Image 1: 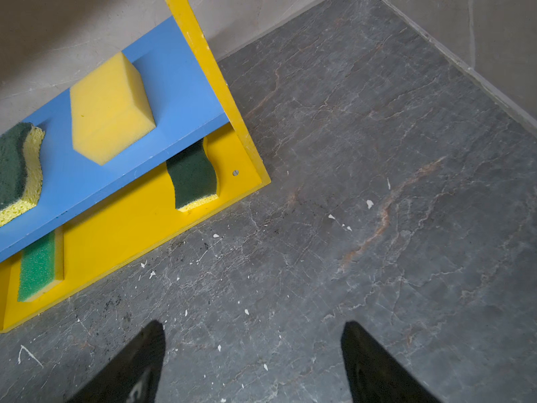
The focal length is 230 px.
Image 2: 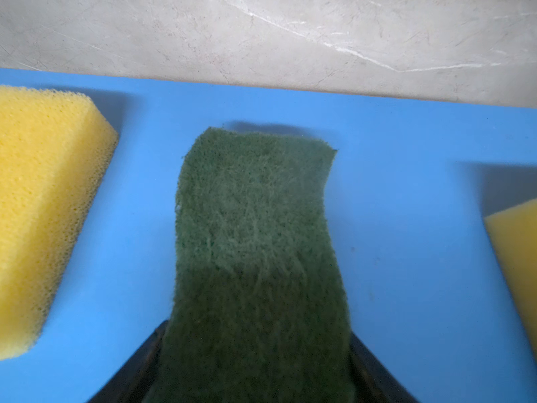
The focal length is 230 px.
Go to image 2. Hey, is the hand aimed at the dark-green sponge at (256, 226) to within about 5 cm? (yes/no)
yes
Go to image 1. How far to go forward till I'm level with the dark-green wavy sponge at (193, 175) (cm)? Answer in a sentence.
Along where the gripper points, the separation between its tips and the dark-green wavy sponge at (193, 175) is 25.5 cm.
